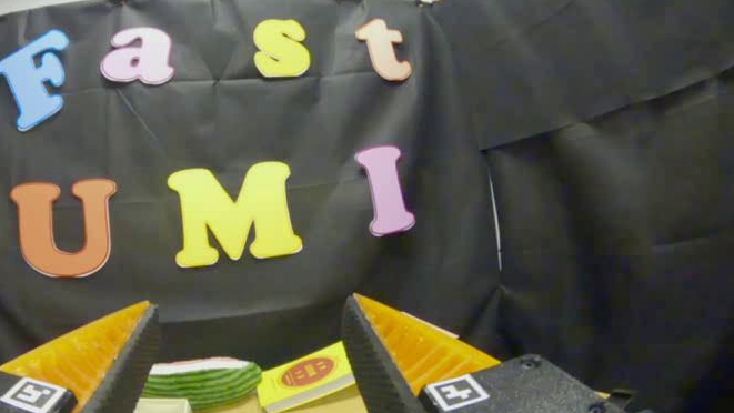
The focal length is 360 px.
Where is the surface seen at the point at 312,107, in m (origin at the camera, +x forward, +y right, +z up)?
(1.061, -0.160, 0.351)

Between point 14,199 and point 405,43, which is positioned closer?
point 14,199

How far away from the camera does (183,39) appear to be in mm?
891

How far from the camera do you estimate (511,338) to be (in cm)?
117.9

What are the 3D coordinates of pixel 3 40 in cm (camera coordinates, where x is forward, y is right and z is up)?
(57.1, -114.0, 61.3)

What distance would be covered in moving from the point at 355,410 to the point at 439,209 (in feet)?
2.495

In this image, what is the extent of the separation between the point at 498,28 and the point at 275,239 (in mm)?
1101

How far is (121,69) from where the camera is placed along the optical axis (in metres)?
0.784

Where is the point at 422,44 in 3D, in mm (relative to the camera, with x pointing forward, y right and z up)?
(1264, 261, 696)

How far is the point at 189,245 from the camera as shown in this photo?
2.782 feet

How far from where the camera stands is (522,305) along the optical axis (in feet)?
3.785

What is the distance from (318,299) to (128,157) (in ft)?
2.307

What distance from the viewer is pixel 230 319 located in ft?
2.860

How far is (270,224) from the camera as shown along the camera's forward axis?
955 mm

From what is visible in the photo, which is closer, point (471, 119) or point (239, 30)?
point (239, 30)

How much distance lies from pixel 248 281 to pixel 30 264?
0.616 m

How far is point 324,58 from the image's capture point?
1099 millimetres

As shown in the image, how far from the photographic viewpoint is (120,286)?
0.744 m

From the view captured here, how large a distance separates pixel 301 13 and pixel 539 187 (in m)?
1.067

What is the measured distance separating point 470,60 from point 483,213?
0.635 m

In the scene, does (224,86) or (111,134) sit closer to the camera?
(111,134)
